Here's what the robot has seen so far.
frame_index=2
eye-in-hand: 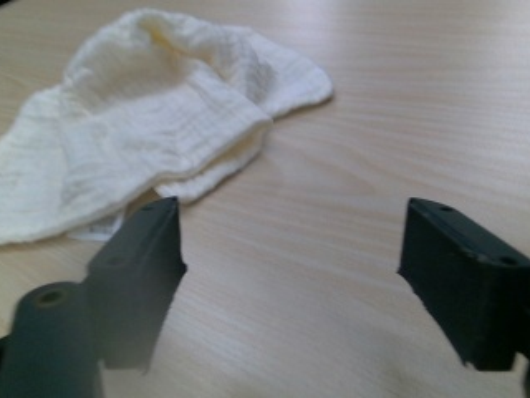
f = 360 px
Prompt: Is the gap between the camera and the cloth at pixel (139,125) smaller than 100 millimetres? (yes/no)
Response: No.

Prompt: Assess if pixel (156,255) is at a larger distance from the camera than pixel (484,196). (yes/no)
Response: No.

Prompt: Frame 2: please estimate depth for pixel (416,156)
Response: ~186 millimetres.

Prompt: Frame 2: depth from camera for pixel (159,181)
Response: ~196 millimetres.

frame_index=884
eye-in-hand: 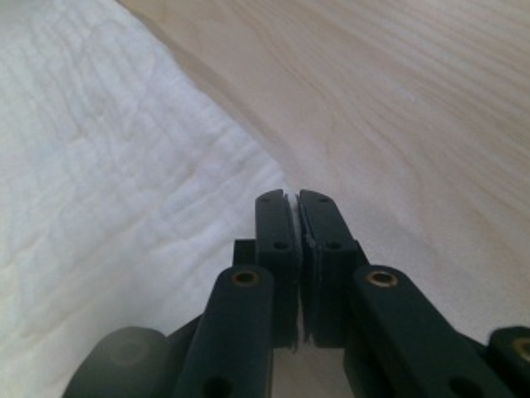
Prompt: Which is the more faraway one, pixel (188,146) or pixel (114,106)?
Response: Pixel (114,106).

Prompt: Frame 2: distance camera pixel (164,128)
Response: ~213 millimetres.

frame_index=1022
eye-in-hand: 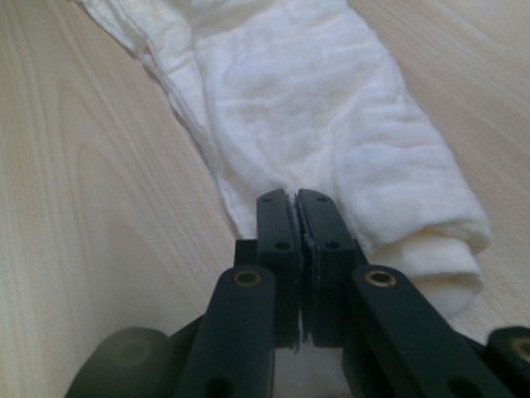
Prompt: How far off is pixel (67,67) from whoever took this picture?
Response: ~173 millimetres.

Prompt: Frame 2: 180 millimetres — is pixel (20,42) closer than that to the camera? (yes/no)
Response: No.

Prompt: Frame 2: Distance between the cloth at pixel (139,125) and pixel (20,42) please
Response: ~285 millimetres.

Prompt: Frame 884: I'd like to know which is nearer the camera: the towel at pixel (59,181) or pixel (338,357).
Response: Pixel (338,357).

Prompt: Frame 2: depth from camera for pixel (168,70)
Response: ~226 millimetres.

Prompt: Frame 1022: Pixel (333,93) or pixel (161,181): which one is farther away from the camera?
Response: Pixel (161,181).

